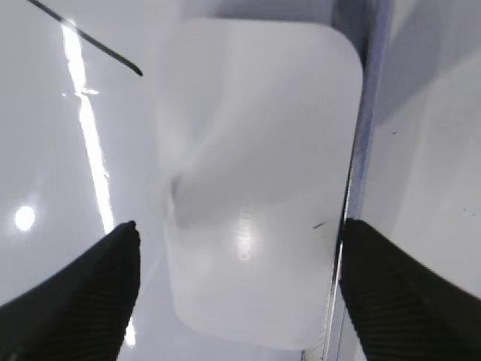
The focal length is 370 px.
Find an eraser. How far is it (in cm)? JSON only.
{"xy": [255, 173], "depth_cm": 11.8}
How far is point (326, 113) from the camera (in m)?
0.106
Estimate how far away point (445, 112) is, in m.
0.133
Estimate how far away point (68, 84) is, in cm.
15.1
